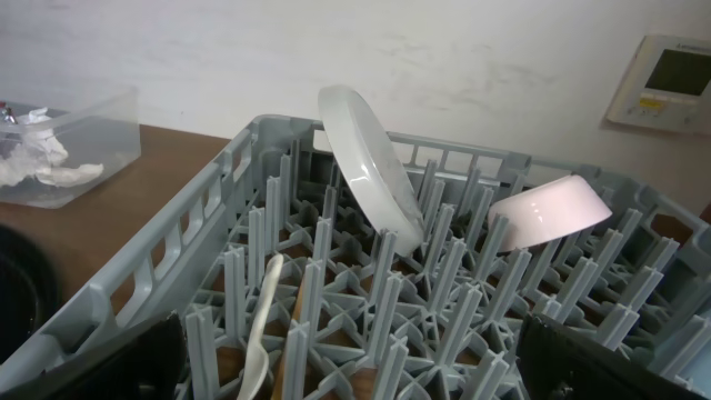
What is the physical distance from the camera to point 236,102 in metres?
0.598

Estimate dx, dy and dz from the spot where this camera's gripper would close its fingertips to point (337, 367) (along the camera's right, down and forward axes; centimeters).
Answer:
(-1.1, 9.4, 18.2)

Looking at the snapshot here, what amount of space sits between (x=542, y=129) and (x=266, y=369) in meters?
0.541

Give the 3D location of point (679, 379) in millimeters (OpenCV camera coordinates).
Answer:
(251, 138, 275)

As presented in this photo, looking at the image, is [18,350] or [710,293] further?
[710,293]

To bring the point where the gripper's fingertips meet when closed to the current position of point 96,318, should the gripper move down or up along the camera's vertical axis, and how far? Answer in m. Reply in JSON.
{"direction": "down", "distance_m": 0.028}

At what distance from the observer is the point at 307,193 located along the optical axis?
1.537ft

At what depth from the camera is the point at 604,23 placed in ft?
1.603

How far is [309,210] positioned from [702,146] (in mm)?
616

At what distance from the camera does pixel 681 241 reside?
0.394 m

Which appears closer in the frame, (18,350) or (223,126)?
(18,350)

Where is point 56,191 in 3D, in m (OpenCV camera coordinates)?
(-0.321, -0.008, 0.387)

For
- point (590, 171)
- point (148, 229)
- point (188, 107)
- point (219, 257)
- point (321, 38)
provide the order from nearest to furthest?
1. point (148, 229)
2. point (219, 257)
3. point (590, 171)
4. point (321, 38)
5. point (188, 107)

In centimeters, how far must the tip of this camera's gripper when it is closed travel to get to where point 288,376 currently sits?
13.1

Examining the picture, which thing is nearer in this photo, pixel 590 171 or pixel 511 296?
pixel 511 296

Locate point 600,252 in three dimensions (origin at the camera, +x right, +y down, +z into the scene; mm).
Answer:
(236, 51, 340)

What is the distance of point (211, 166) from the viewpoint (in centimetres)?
32.0

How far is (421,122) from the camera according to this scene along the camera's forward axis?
583 mm

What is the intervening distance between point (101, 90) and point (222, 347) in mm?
556

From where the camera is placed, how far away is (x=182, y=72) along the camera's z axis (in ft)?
1.912

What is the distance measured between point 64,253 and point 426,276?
0.353 metres

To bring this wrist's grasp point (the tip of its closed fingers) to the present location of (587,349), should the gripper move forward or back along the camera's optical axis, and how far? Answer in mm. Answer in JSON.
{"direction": "back", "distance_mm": 23}

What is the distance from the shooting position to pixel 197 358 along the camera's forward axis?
0.662 feet

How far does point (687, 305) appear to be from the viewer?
1.166 ft

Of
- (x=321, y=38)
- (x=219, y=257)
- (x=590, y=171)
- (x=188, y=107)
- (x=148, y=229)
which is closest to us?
(x=148, y=229)

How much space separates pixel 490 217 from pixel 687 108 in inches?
15.98

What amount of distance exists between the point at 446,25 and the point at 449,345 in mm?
437
